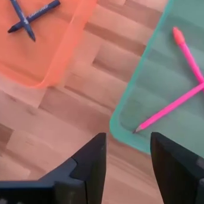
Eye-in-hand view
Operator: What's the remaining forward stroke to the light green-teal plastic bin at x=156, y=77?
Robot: 7.4 inches
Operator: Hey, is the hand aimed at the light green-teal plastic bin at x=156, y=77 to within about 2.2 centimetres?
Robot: no
